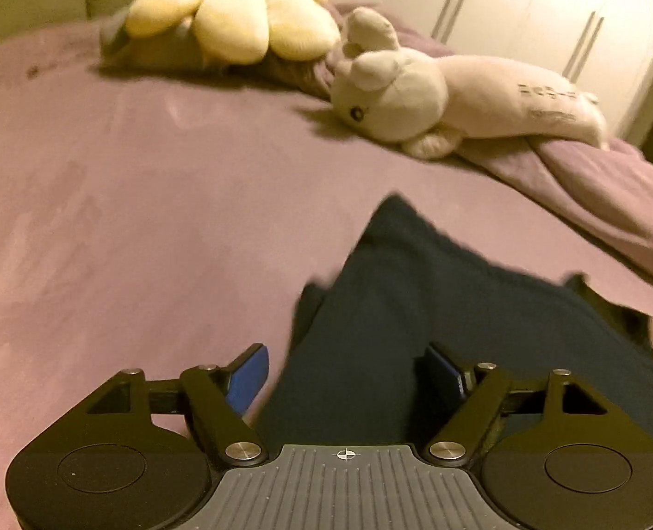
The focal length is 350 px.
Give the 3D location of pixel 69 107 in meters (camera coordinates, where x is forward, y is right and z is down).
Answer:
(0.363, -0.379, -0.229)

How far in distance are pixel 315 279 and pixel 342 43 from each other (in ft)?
1.755

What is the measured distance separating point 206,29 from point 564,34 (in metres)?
1.903

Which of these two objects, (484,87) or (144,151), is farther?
(484,87)

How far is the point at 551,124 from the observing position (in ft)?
1.640

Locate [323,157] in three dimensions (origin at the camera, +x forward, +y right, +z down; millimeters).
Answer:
(425, -5, -136)

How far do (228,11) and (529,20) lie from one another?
1772 millimetres

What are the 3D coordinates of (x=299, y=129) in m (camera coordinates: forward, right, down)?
(0.473, -0.040, -0.195)

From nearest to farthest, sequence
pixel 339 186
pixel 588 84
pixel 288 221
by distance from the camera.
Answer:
1. pixel 288 221
2. pixel 339 186
3. pixel 588 84

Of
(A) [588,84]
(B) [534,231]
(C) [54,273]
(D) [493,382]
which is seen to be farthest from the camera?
(A) [588,84]

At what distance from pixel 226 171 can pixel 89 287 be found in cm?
19.3

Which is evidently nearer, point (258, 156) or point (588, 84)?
point (258, 156)

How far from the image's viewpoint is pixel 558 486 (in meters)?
0.042

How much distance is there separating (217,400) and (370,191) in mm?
345

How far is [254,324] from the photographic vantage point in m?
0.224

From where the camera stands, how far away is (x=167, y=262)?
23.9cm

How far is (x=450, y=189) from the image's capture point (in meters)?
0.477

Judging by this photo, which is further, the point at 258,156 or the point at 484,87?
the point at 484,87

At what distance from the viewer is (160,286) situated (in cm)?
22.2

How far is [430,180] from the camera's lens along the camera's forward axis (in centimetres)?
47.9

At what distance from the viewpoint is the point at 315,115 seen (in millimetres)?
530

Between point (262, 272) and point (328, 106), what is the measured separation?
0.435m

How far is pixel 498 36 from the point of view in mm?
1430
